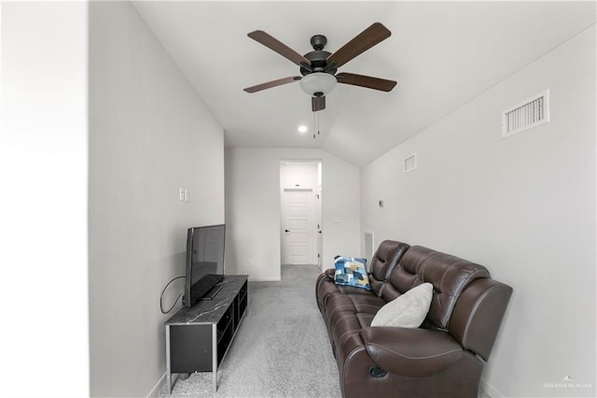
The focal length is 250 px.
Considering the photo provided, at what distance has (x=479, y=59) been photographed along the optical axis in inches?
67.0

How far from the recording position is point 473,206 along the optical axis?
208 cm

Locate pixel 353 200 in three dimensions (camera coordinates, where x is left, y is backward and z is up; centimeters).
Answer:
(-115, -536, -3)

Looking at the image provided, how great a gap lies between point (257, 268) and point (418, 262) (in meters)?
3.44

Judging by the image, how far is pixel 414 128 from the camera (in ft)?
9.61

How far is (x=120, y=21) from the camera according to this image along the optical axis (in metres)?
1.50

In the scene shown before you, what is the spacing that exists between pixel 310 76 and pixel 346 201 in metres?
3.86

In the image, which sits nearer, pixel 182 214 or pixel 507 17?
pixel 507 17

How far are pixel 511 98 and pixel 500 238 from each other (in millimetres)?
955

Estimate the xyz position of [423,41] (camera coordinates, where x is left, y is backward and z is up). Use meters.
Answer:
(-0.86, -1.76, 1.09)

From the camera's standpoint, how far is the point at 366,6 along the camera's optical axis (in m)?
1.60

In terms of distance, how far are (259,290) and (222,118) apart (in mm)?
2902

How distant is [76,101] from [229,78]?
148cm

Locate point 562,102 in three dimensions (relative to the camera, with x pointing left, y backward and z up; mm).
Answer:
(-1434, -1381, 524)

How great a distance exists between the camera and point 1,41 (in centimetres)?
125

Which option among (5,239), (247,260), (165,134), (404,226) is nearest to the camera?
(5,239)

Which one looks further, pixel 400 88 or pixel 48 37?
pixel 400 88

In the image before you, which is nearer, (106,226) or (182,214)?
(106,226)

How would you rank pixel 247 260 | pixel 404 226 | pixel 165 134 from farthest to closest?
pixel 247 260 → pixel 404 226 → pixel 165 134

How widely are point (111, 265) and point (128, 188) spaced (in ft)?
1.50

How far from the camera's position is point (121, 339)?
1489 millimetres

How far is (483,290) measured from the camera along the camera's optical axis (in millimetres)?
1574

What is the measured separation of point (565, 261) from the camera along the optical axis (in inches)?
54.1
